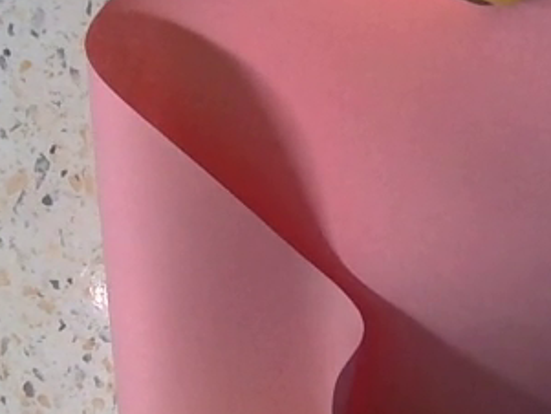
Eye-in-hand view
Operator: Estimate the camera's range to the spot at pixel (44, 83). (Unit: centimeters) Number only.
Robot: 12.7
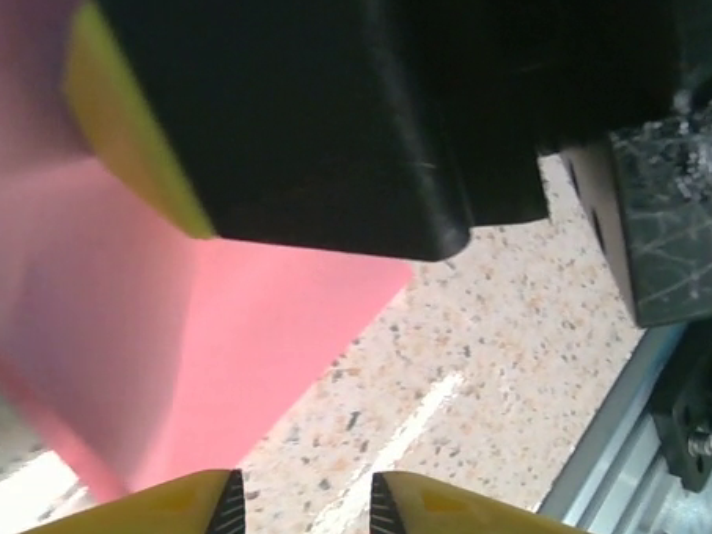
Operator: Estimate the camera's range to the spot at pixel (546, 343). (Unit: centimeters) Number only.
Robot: 22.4
